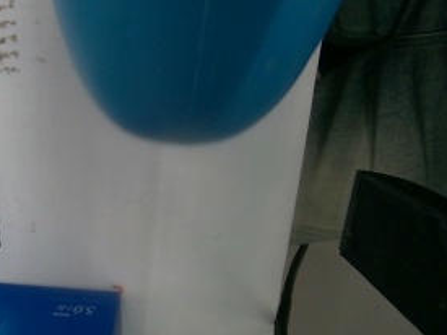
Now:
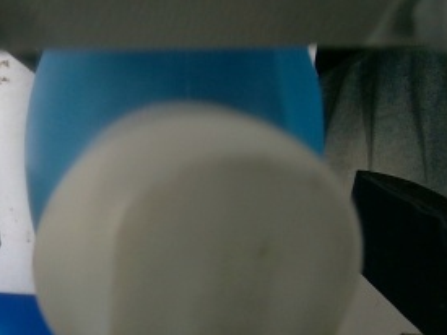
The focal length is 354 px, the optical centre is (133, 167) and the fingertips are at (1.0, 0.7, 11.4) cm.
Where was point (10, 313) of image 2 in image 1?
[14, 302]
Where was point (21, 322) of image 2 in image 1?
[27, 312]
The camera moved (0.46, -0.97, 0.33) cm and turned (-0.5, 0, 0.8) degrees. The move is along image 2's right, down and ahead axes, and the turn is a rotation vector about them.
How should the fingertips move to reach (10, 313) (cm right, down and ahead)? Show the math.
Match in image 1: (14, 302)
Lens distortion: small
Corrected for the turn = (14, 302) rotated by (0.5, 0, -0.8) degrees = (16, 300)
Shift in y = 300 - 313 = -13 px
Pixels from centre = 300 - 167 = 133 px
Depth = (focal length · move down - pixels from centre · move ahead) / shift = (354 · (-0.97) - 133 · 0.33) / (-13) = (-343.38 - 43.89) / (-13) = -387.27 / (-13) = 29.8 cm
Right of the camera = (x - centre x) · depth / focal length = (10 - 133) · 29.8 / 354 = -10.4 cm
Down from the camera = (y - centre y) · depth / focal length = (313 - 167) · 29.8 / 354 = 12.3 cm
Offset = (right, down, depth) - fingertips = (-10.4, 12.3, 29.8) - (1.0, 0.7, 11.4) = (-11.4, 11.6, 18.4) cm
If I closed now, would that point be between the fingertips? no
